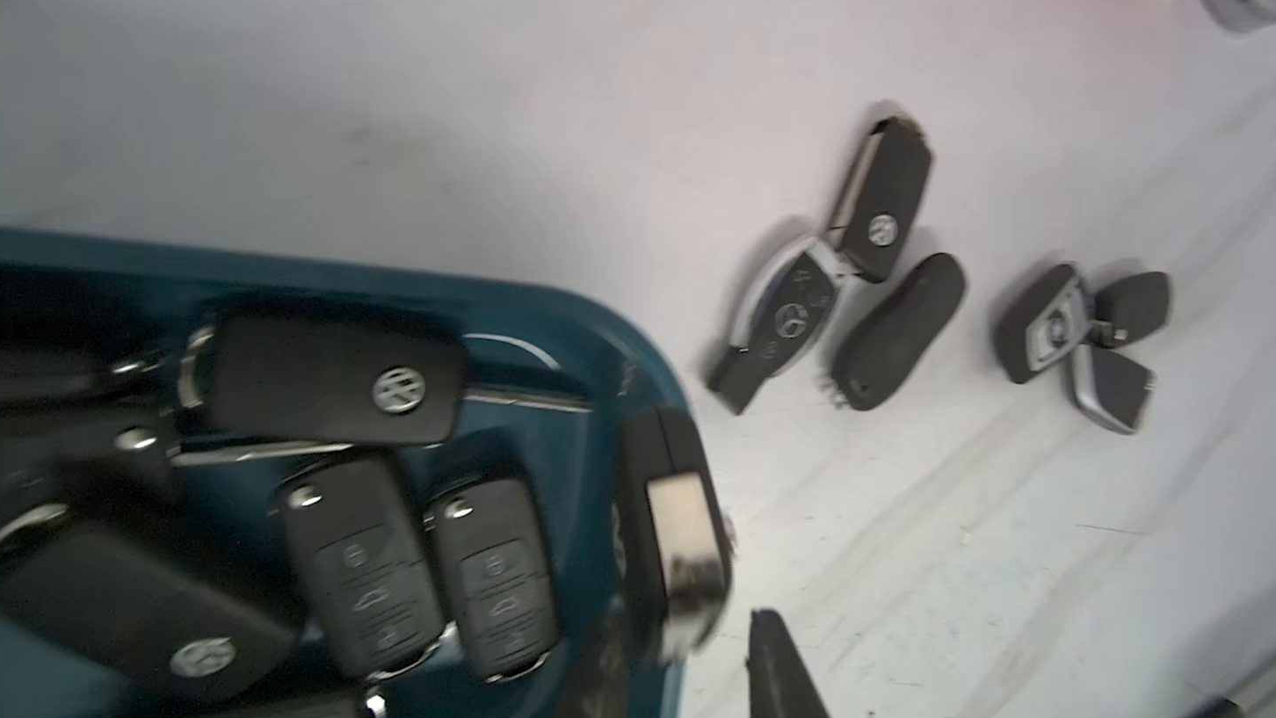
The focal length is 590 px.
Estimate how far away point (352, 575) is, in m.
0.166
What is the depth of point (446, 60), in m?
0.182
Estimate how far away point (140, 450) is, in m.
0.142
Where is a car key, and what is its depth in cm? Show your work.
Position in the image: (489, 540)
Opposite edges: (473, 483), (522, 674)
Span in pixels = sqrt((522 - 473)^2 + (674 - 483)^2) = 197 px
Actual span: about 6.4 cm
Depth = focal length * actual span / span in pixels = 590 * 6.4 / 197 = 19.2 cm
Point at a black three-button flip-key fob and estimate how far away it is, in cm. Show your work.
Position in the image: (354, 536)
Opposite edges: (326, 465), (401, 670)
Span in pixels = sqrt((401 - 326)^2 + (670 - 465)^2) = 218 px
Actual span: about 6.4 cm
Depth = focal length * actual span / span in pixels = 590 * 6.4 / 218 = 17.3 cm
